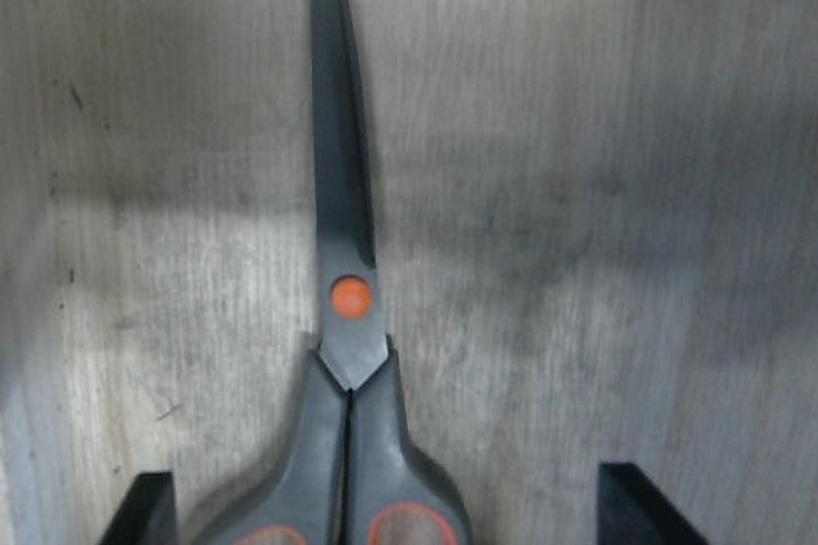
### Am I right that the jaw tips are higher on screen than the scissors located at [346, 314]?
No.

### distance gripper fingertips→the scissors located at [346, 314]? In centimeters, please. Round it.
My estimate: 4 centimeters.

